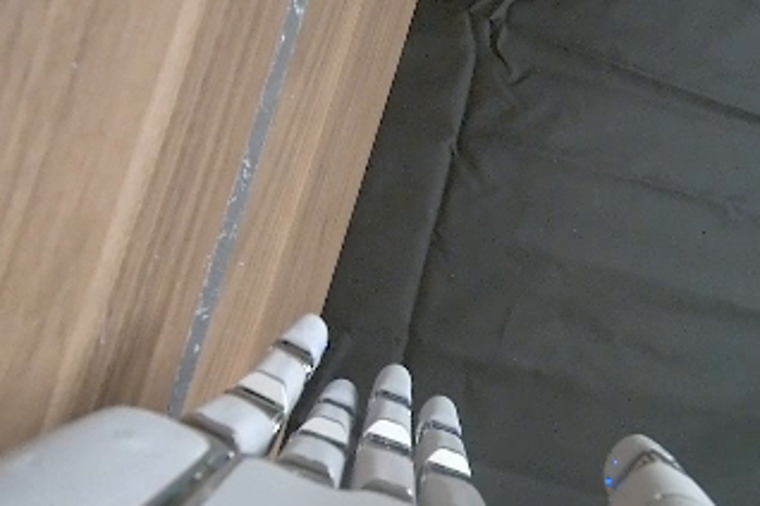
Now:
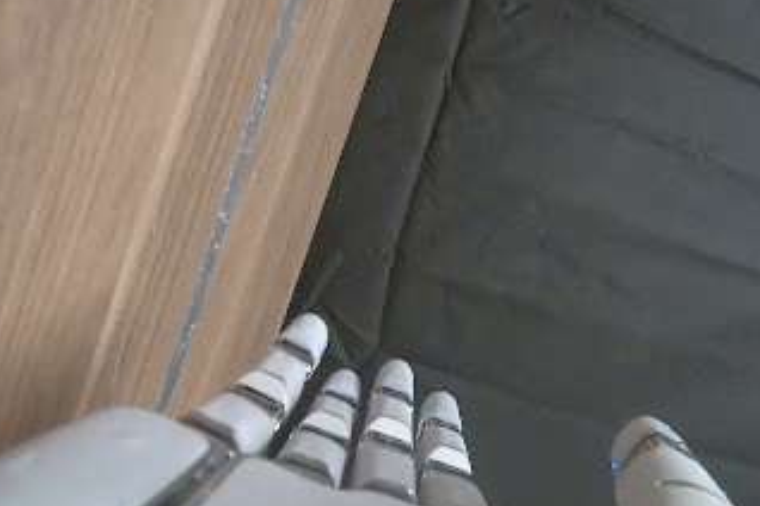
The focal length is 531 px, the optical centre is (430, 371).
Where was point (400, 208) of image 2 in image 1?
[411, 287]
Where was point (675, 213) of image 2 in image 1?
[710, 270]
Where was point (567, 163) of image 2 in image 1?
[587, 226]
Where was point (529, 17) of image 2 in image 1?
[534, 83]
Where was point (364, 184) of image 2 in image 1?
[371, 265]
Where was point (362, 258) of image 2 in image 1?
[372, 343]
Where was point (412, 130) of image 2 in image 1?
[419, 205]
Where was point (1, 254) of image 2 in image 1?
out of view
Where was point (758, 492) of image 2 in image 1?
out of view
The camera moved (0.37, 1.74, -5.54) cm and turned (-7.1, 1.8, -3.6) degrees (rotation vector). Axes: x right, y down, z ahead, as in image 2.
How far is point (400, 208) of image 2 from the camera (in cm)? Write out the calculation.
Match in image 1: (411, 287)
Lens distortion: small, but non-square pixels can throw off triangulation
Estimated depth ≈ 56.9 cm
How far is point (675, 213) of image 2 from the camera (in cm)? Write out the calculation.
Match in image 1: (710, 270)
Lens distortion: small, but non-square pixels can throw off triangulation
Estimated depth ≈ 58.9 cm
